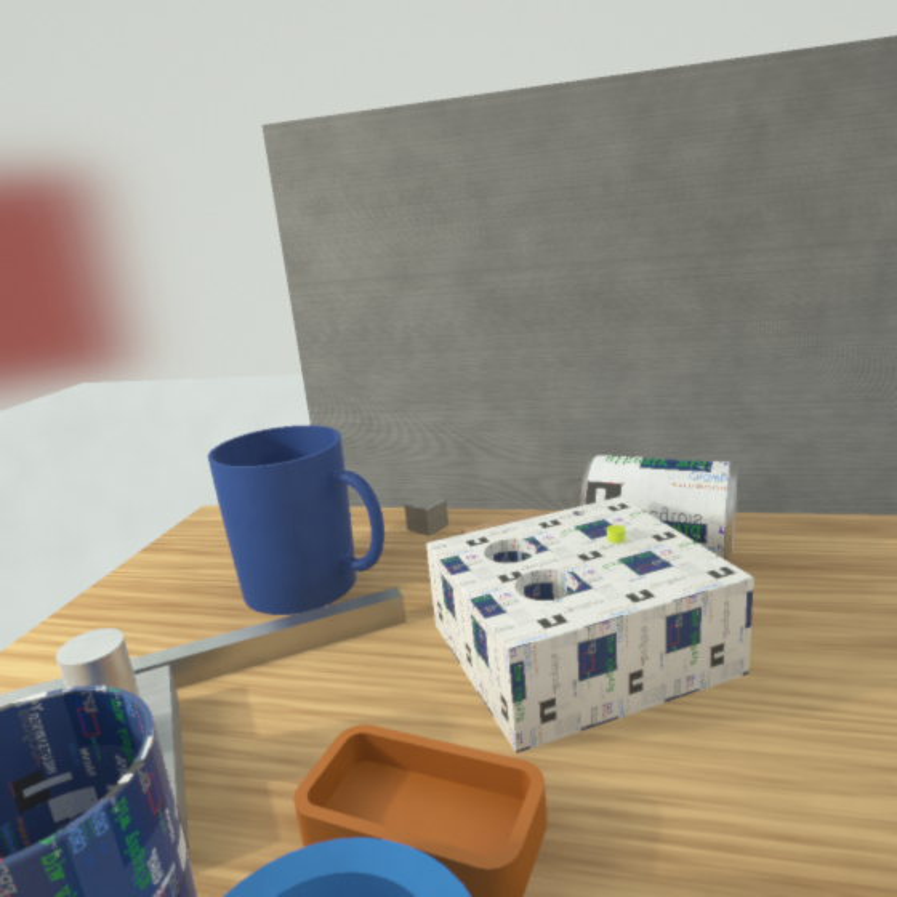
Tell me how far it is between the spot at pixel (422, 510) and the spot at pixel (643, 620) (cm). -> 28.0 cm
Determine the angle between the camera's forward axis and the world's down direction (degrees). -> 72 deg
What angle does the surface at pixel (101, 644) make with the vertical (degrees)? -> 90 deg
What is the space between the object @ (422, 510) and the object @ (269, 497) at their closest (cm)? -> 7.1 cm
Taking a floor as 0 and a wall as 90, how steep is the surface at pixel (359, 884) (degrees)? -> 90 deg
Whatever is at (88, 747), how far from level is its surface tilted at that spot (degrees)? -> 90 deg
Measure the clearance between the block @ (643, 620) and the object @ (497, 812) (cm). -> 2.8 cm
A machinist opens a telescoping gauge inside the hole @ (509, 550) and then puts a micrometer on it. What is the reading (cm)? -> 3.3 cm
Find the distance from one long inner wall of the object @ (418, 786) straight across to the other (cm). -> 4.8 cm
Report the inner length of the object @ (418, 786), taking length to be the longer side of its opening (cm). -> 9.7 cm
